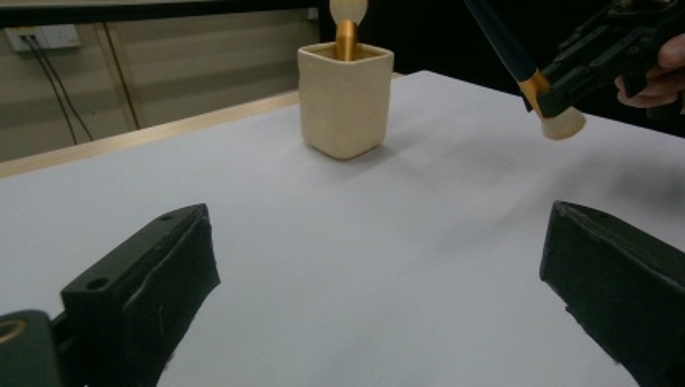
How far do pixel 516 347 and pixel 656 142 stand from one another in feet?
1.415

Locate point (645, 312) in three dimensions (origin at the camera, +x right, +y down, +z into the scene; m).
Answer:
(0.055, 0.022, 0.063)

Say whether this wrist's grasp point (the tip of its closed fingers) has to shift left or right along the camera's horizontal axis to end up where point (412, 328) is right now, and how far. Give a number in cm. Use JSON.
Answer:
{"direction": "right", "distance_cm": 3.3}

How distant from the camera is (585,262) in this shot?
0.076 m

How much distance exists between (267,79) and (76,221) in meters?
1.566

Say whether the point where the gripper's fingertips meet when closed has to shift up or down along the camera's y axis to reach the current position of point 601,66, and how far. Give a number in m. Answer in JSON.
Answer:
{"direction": "up", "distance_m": 0.101}

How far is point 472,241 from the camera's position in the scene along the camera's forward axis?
0.287m

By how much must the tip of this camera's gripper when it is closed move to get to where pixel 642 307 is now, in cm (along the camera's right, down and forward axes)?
(4.4, 1.4, -4.9)

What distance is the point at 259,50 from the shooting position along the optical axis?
1.639 metres

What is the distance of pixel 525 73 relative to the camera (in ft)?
0.861

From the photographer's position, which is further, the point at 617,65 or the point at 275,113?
the point at 275,113

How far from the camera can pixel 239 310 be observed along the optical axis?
224mm

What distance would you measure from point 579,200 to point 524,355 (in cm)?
20.6

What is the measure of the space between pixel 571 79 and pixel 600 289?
0.251 m

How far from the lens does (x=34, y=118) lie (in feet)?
3.785

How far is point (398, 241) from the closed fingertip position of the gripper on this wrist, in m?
0.179

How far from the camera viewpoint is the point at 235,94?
1.647 m

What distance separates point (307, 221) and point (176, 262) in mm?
228

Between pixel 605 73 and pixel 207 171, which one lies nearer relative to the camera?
pixel 605 73

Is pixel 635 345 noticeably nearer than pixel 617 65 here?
Yes

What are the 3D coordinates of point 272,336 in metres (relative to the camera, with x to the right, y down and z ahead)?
(-0.042, 0.086, 0.210)

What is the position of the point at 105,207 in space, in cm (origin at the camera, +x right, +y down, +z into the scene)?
(-20.9, 1.3, 30.8)

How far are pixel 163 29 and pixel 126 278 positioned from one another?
1.561 metres

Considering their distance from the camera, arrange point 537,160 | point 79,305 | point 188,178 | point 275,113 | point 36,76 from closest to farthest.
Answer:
point 79,305
point 188,178
point 537,160
point 275,113
point 36,76

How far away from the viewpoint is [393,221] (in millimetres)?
305

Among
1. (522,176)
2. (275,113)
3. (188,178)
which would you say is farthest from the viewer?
(275,113)

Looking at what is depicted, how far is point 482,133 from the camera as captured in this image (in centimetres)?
46.8
